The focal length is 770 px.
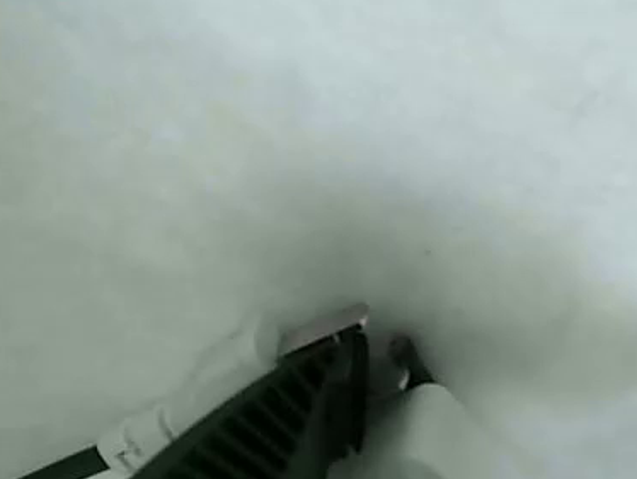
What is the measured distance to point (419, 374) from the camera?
14.9cm

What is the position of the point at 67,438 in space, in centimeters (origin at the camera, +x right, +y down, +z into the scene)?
(-5.5, 4.4, 17.5)

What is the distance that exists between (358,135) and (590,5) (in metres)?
0.04

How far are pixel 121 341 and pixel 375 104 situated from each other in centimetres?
7.2

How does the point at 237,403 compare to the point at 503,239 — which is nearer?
the point at 237,403

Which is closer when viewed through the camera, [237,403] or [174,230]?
[237,403]

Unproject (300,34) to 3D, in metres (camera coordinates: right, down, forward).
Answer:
(-0.003, -0.031, 0.119)

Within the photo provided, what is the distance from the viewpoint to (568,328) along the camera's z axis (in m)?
0.15

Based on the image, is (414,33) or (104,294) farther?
(104,294)

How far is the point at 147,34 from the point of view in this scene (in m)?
0.12

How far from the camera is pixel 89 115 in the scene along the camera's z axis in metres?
0.13

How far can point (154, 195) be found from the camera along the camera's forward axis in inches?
5.41

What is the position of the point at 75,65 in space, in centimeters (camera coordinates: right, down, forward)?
(-3.7, -2.7, 12.5)

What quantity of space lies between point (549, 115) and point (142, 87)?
2.56 inches

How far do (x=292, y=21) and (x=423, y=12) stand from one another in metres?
0.02

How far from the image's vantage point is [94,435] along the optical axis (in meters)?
0.17

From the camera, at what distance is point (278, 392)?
0.12 metres

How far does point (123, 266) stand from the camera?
147mm

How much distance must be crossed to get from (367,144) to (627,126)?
0.04 metres

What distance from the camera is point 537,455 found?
0.553ft

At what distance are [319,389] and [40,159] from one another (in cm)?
6.1
